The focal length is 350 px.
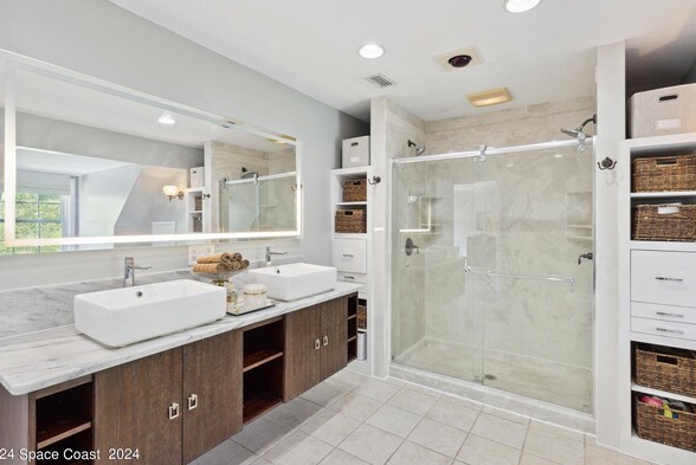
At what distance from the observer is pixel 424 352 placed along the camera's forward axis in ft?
11.0

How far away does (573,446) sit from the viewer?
214 cm

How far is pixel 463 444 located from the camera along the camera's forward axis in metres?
2.17

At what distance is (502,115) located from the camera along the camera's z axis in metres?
3.34

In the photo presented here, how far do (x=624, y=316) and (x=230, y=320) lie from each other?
2223mm

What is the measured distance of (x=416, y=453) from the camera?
2.08m

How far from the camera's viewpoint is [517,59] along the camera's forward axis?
90.1 inches

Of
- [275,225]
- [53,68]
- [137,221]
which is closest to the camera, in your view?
[53,68]

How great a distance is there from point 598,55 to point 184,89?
8.30 feet

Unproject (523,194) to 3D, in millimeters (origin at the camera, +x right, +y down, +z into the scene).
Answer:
(1495, -324, 2949)

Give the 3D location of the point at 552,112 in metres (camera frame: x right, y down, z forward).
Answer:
(1.84, -1.08, 3.10)

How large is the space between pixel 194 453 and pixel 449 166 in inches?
106

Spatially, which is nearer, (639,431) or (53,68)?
(53,68)

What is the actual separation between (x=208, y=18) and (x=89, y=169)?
1.00 metres

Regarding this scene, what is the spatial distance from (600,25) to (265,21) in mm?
1839

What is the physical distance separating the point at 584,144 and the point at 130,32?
2831 millimetres

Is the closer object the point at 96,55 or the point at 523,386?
the point at 96,55

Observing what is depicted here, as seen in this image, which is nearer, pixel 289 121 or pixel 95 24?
pixel 95 24

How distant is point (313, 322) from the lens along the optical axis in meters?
2.28

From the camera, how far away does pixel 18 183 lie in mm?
1477

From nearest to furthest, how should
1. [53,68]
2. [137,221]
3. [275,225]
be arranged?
[53,68]
[137,221]
[275,225]

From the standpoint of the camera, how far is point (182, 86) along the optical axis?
6.70 feet

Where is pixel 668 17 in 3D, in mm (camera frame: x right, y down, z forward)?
(1688, -1136, 1803)
